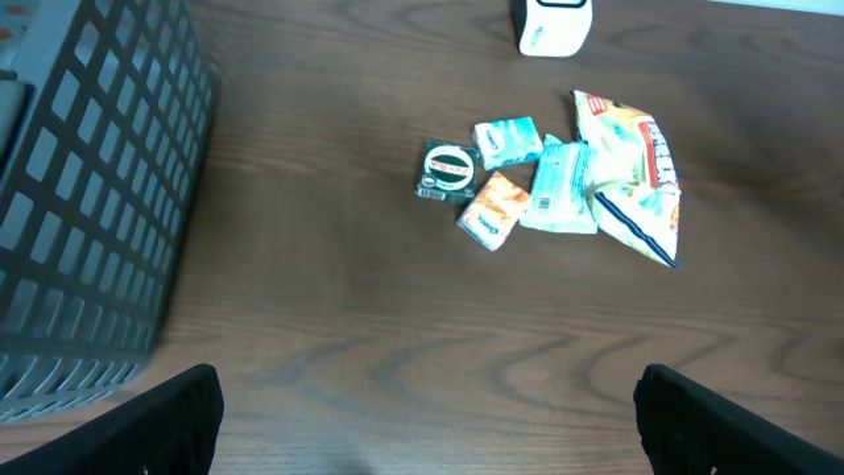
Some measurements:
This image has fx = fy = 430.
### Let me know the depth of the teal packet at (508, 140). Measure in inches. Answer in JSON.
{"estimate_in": 19.5}

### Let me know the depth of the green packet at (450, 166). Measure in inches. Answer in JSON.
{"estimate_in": 19.0}

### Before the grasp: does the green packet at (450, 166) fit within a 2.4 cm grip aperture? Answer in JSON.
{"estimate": false}

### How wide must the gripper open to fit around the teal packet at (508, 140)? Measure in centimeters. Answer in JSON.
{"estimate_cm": 7.3}

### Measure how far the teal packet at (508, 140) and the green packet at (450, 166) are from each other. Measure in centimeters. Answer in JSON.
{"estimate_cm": 7.7}

